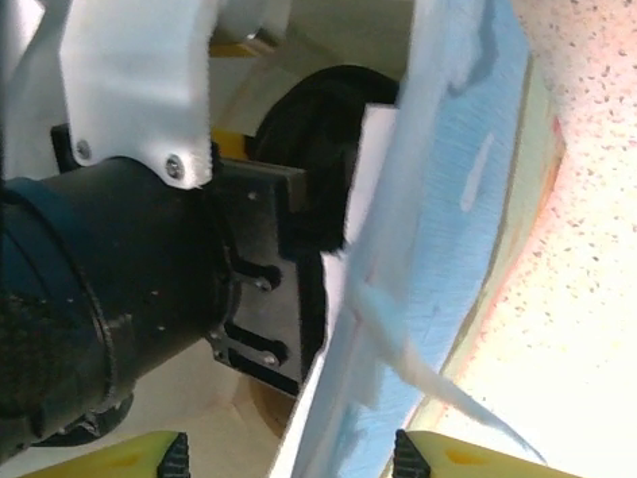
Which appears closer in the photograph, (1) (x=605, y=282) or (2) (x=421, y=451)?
(2) (x=421, y=451)

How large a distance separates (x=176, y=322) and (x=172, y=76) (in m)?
0.058

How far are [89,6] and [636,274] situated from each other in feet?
0.896

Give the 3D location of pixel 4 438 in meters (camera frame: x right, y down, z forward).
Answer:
(-0.058, 0.037, 0.092)

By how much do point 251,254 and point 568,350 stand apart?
22.5 centimetres

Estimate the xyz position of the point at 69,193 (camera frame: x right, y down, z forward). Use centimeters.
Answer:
(-5.6, -1.0, 11.5)

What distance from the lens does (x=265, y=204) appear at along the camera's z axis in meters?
0.123

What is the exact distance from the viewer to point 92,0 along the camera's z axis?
128 millimetres

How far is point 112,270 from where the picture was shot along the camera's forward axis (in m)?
0.112

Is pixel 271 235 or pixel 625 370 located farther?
pixel 625 370

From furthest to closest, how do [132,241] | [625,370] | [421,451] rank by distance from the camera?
1. [625,370]
2. [132,241]
3. [421,451]

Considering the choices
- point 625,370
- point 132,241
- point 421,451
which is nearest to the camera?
point 421,451

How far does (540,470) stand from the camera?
0.243 feet

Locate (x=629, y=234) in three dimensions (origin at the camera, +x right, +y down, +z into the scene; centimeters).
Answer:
(15.8, -0.2, 27.8)

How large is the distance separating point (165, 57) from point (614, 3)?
259 mm

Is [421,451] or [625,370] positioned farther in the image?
[625,370]

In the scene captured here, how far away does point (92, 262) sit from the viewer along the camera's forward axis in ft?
0.355

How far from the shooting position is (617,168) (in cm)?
28.1

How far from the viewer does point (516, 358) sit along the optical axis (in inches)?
11.86

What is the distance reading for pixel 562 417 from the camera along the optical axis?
290mm

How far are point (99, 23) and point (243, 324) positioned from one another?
0.279 feet

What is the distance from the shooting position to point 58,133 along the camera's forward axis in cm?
16.2

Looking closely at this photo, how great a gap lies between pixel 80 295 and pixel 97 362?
0.61 inches
